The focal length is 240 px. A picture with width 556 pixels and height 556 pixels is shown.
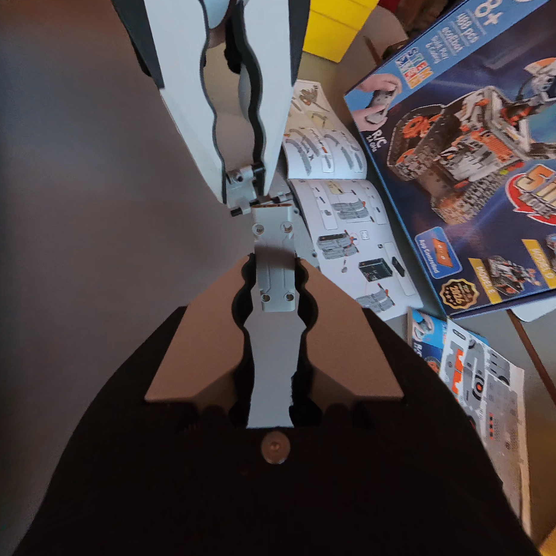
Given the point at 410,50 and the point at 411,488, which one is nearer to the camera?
the point at 411,488

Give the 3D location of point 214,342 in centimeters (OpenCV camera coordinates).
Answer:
(-2.1, 2.1, 7.9)

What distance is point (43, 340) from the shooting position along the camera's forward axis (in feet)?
0.522

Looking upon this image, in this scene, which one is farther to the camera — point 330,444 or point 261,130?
point 261,130

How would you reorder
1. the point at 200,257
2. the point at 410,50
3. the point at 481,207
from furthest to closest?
the point at 410,50 → the point at 481,207 → the point at 200,257

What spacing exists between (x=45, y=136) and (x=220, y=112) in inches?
6.64

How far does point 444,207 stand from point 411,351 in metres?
0.249

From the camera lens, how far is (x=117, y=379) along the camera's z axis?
2.69 inches

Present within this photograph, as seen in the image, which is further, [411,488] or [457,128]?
[457,128]

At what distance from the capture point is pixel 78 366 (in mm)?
161

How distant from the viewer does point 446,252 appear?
256mm

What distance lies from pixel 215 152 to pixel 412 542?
0.164 meters

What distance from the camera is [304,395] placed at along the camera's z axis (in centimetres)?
20.4

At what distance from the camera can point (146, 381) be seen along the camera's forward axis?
2.66 inches

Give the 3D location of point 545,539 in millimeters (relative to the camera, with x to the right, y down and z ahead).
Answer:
(268, 264, 239)

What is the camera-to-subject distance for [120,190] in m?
0.211

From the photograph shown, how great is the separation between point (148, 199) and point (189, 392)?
20.5 centimetres

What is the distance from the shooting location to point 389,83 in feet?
0.981

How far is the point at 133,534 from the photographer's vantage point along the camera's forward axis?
0.130 ft

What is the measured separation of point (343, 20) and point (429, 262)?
0.383 metres

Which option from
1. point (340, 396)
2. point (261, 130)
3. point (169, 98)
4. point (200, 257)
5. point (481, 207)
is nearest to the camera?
point (340, 396)

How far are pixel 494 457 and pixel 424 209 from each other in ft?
0.891

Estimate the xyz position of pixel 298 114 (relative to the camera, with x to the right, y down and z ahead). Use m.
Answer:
(0.028, -0.219, 0.326)
